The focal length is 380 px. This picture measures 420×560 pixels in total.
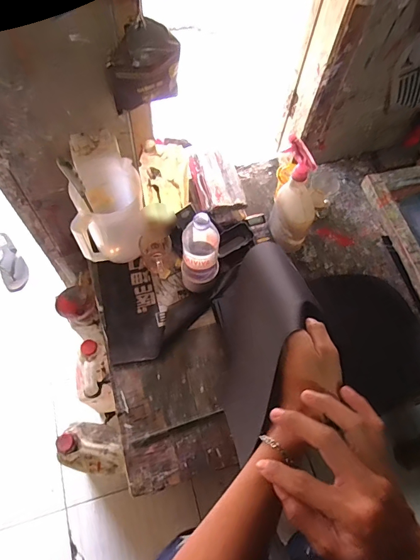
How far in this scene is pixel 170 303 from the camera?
2.718 ft

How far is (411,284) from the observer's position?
2.873 ft

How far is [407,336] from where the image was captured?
0.83 meters

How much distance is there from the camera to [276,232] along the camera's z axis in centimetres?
86.5

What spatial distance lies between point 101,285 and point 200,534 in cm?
60.2

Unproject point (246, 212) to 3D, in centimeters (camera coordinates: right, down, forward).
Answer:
(8.7, -16.2, 92.0)

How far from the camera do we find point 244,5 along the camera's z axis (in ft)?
6.90

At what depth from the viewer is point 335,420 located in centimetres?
31.4

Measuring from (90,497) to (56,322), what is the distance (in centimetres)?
60.9

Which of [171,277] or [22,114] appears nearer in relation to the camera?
[22,114]

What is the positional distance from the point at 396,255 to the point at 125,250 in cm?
63.2

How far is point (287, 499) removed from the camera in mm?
307

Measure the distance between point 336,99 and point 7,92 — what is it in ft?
2.25

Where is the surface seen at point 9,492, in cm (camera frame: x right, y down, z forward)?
(-60.9, 64.7, 115.9)

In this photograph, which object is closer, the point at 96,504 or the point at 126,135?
the point at 126,135

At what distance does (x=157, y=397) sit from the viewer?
0.75m

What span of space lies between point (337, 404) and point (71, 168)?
58.2 cm

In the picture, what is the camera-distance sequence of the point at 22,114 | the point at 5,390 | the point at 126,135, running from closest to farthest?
the point at 22,114 < the point at 126,135 < the point at 5,390

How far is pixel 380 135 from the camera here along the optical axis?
1.00m

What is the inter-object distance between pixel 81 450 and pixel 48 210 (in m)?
0.61

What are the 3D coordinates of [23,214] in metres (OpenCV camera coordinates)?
(-0.464, -0.164, 0.949)

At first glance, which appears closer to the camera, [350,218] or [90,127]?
[90,127]

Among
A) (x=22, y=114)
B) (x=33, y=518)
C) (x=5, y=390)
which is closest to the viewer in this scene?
(x=22, y=114)
